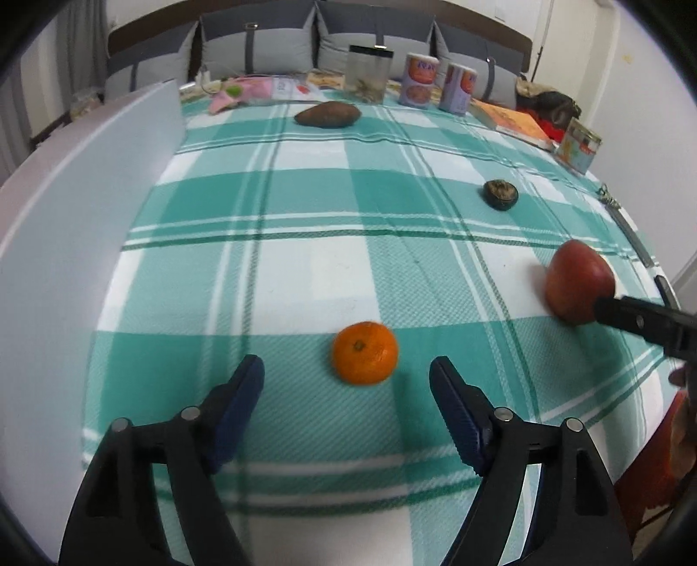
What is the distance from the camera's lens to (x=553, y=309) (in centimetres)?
17.1

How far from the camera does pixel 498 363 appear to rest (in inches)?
5.70

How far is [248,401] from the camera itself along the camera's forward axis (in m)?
0.09

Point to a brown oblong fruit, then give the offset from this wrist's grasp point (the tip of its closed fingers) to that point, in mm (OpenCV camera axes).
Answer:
(328, 114), offset (-22, -266, 175)

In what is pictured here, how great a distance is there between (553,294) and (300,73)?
1.27 meters

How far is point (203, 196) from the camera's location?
21.7 centimetres

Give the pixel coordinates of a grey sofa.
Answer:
[262,48]

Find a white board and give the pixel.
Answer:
(87, 209)

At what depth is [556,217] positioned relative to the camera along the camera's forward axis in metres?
0.26

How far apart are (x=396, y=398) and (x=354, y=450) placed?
0.04 metres

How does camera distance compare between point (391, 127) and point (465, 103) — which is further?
point (465, 103)

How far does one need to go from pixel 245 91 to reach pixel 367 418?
1.658ft

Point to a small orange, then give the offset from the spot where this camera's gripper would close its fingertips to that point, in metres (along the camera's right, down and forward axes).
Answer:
(365, 353), offset (0.009, -0.005, -0.010)

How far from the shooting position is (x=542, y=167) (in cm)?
36.3

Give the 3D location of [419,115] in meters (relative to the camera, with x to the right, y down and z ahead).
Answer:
(0.136, -0.316, 0.406)

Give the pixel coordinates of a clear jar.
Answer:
(368, 74)

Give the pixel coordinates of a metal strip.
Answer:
[632,235]

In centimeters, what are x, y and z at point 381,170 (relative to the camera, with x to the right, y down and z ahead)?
(3.8, -12.2, 25.9)

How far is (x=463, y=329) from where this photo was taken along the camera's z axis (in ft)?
0.52

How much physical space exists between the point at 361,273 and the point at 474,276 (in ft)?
0.28

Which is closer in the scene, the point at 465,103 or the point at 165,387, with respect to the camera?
the point at 165,387

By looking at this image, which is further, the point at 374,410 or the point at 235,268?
the point at 235,268

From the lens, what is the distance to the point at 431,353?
14.7 cm
